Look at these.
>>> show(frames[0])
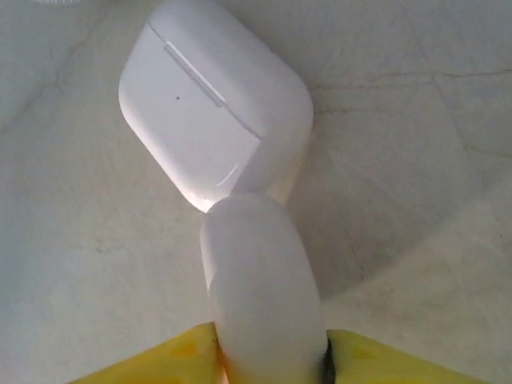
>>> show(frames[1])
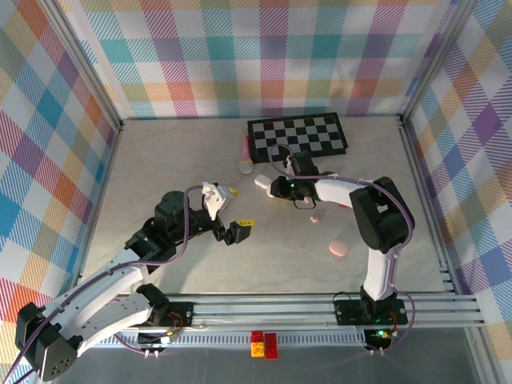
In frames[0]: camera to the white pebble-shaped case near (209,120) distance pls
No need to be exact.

0.11 m from the camera.

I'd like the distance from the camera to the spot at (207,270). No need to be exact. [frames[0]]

It's roughly 0.09 m from the lens.

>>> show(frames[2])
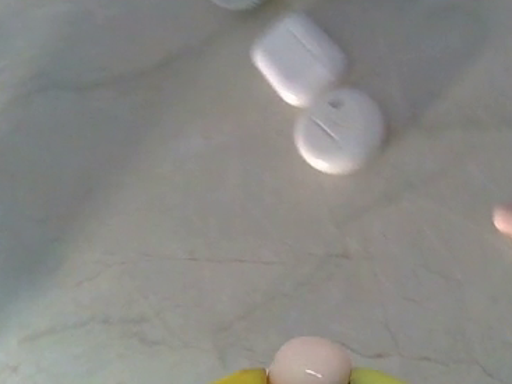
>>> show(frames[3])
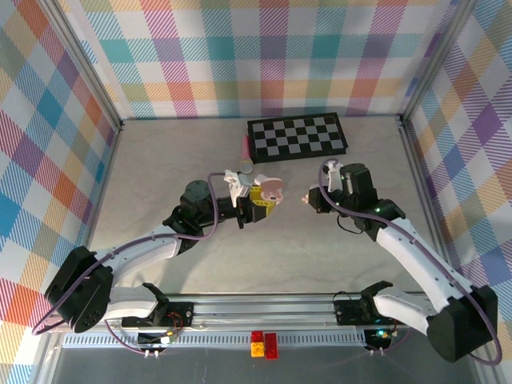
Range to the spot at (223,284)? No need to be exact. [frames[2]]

About 0.32 m from the camera.

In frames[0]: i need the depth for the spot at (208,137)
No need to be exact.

Roughly 0.11 m from the viewpoint.

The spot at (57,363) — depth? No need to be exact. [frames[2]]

Close to 0.36 m.

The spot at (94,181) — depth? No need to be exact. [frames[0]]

Roughly 0.17 m from the viewpoint.

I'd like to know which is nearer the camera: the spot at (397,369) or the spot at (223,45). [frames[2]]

The spot at (397,369) is nearer the lens.

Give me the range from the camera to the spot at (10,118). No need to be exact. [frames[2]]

Looks like 0.47 m.

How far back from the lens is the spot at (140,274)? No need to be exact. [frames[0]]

It's 0.15 m away.

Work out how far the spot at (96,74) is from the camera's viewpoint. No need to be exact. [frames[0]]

Depth: 0.16 m.

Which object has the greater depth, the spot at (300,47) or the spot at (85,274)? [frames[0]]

The farther one is the spot at (85,274).

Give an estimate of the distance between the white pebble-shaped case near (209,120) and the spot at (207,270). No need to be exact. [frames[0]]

I'd say 0.04 m.

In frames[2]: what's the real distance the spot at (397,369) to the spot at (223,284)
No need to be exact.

~0.11 m

